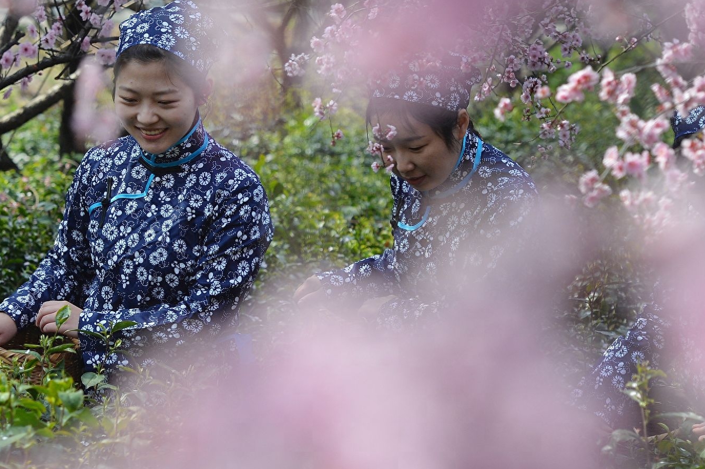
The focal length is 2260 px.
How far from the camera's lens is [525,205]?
566cm

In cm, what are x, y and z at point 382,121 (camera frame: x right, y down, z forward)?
(7, -27, 545)

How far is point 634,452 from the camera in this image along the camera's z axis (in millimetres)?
4452

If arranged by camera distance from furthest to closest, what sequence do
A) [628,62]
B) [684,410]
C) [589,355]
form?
1. [628,62]
2. [589,355]
3. [684,410]

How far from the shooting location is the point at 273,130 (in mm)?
14742

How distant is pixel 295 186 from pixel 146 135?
5218 mm

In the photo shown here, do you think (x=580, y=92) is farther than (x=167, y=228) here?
No

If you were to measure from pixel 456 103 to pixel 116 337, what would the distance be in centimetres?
99

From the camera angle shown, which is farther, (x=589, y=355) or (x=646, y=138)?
(x=589, y=355)

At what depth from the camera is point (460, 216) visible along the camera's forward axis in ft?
18.9

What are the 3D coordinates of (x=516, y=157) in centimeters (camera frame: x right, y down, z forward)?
(86, -40, 1188)

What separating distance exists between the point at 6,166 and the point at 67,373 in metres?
7.33

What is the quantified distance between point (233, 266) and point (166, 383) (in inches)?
49.9

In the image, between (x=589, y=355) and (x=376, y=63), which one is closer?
(x=376, y=63)

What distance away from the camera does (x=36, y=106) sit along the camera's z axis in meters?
9.45

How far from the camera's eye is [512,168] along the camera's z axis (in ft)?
19.1

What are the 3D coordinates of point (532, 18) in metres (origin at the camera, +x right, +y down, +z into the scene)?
(0.50, -0.60, 6.35)

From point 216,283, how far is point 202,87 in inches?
19.6

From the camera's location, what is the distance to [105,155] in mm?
5995

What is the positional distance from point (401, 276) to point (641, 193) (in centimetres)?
218

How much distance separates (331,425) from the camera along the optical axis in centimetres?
423

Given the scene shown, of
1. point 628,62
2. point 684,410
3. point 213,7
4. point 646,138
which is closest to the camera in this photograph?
point 646,138

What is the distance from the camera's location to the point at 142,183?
18.9ft
